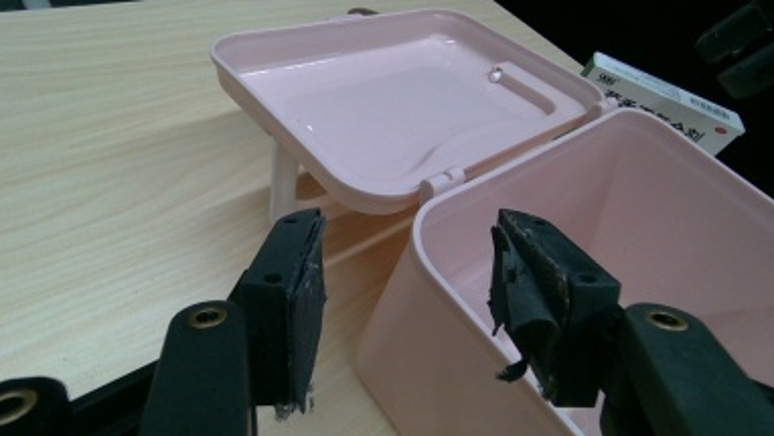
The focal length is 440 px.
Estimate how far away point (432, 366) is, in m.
0.18
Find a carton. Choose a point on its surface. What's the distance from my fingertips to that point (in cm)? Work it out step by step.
Where the fingertips would meet: at (410, 252), depth ≈ 11.4 cm
Carton: at (665, 100), depth ≈ 38.7 cm
Forward = object depth - fingertip depth = 38.7 - 11.4 = 27.3 cm
Right of the fingertips ≈ 25.0 cm
Down from the fingertips ≈ -11.6 cm
Distance = sqrt(forward^2 + right^2 + down^2) = sqrt(27.3^2 + 25.0^2 + (-11.6)^2) = 38.8 cm
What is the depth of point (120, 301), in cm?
24.9
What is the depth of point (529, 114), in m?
0.30
